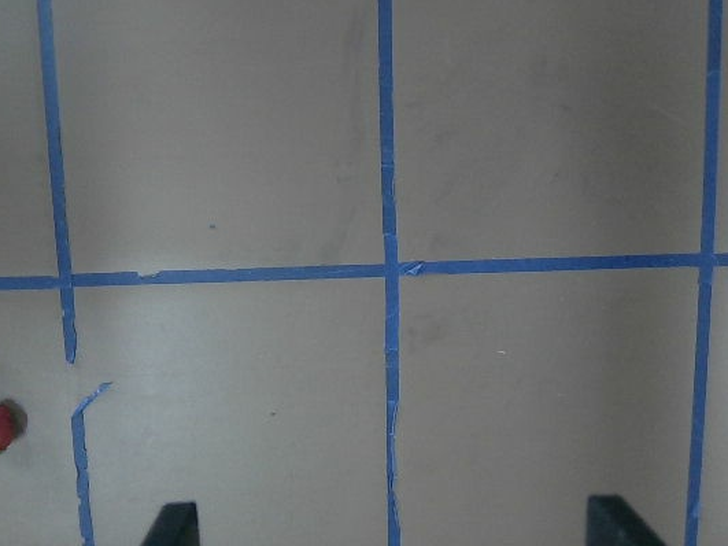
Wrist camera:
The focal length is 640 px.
(1) From the camera, how far is point 399,45?
Solution: About 0.460 m.
(2) Checking: how far is point 407,270 from my camera right now?
Solution: The depth is 0.478 m.
(3) Judging from the image, how far is point 303,139 from point 470,502?
Solution: Roughly 0.308 m in a straight line.
(4) Where along the depth axis is point 470,502, counting from the camera?
Solution: About 0.500 m.
(5) What is the distance between the camera and point 303,139?
Solution: I'd say 0.464 m.
(6) Tell me how far into the scene point 599,246 sits, measured from the camera.
Solution: 0.481 m, roughly.
